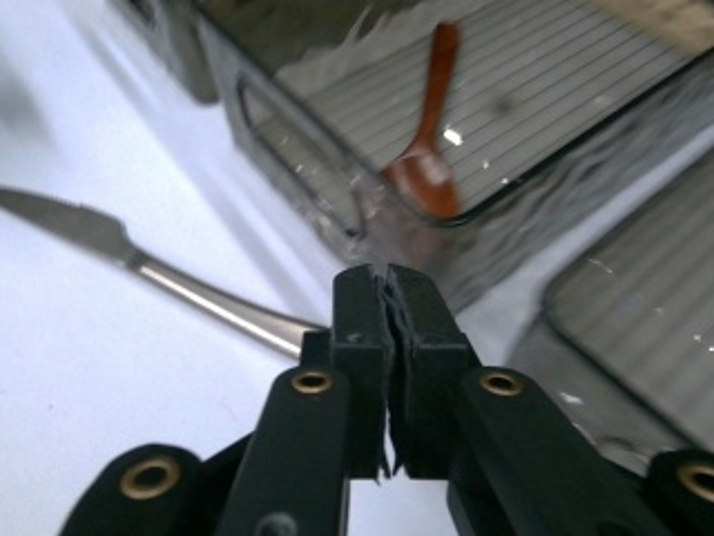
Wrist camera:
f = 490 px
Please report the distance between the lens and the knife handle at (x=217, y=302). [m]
I'd say 0.200 metres.

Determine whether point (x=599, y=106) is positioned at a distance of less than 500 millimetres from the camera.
yep

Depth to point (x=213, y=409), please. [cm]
The depth is 18.0 centimetres.

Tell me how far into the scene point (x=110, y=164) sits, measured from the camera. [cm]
Approximately 24.9 centimetres.

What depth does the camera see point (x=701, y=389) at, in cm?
Depth: 18.3 centimetres.

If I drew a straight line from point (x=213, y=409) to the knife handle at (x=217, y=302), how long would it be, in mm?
Best guess: 44 millimetres.

